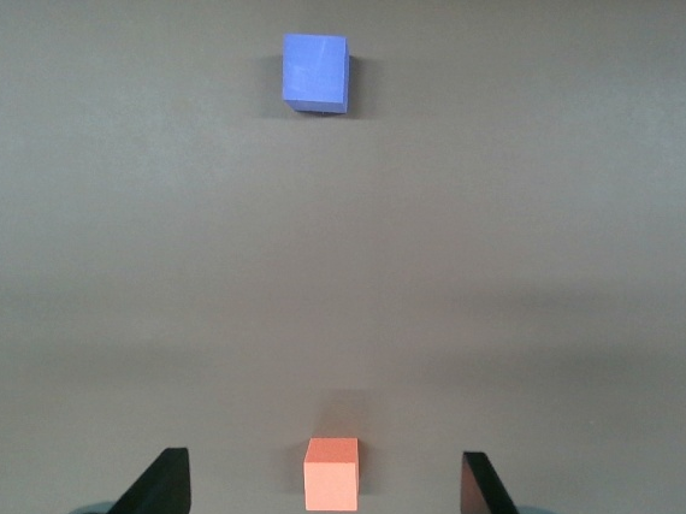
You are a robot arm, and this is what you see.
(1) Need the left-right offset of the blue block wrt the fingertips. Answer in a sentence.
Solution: For the fingers to line up with the blue block, the hand should shift 29 millimetres to the left.
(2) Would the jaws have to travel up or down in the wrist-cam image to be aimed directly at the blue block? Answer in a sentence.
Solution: Aiming the end effector at the blue block requires, in the camera image, a move up.
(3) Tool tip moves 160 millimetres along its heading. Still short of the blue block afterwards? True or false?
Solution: true
